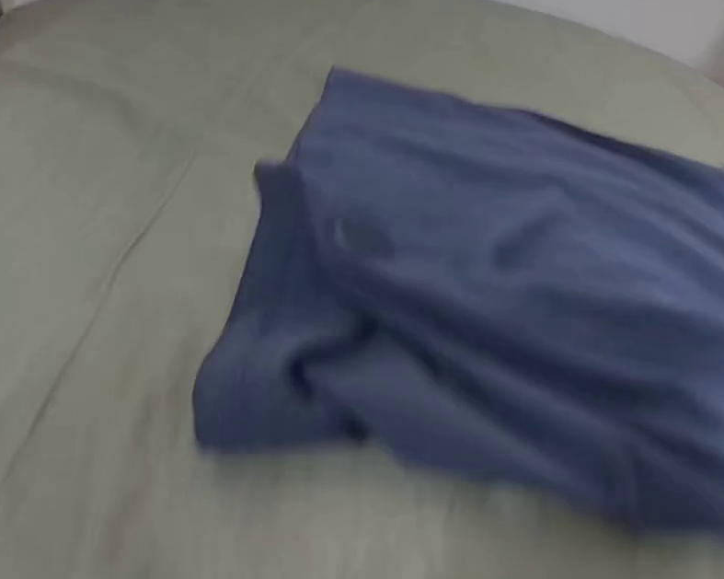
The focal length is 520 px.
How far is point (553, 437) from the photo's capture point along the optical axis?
18.1 centimetres

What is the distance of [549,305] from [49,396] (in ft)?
0.72

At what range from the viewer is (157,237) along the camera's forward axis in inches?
10.35

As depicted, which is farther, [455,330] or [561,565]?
[455,330]

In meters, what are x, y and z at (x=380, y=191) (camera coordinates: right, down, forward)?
(0.011, -0.056, 0.300)

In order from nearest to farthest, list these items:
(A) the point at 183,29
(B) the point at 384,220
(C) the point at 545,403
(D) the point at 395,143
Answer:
1. (C) the point at 545,403
2. (B) the point at 384,220
3. (D) the point at 395,143
4. (A) the point at 183,29

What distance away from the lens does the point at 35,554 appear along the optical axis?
0.14 meters

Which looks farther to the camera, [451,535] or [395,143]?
[395,143]

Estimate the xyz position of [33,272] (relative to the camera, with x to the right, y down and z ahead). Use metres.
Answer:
(-0.167, -0.020, 0.240)

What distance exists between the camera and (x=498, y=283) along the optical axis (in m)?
0.24

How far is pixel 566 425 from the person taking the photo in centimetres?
18.3

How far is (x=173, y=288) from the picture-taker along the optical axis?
0.773 feet

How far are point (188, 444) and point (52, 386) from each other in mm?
69

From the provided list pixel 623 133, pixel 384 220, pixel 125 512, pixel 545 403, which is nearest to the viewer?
pixel 125 512

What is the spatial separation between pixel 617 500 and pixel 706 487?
0.05m

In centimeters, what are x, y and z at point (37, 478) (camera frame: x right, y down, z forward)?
(-12.0, 6.2, 15.9)

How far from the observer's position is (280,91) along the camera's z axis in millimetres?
416

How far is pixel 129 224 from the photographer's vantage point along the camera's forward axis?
271 mm

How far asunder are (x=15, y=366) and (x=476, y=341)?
0.648 ft

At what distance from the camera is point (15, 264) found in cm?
24.4

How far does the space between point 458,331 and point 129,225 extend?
18.2 cm

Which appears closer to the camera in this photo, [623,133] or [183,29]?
[623,133]

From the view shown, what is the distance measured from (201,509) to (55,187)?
0.24 meters
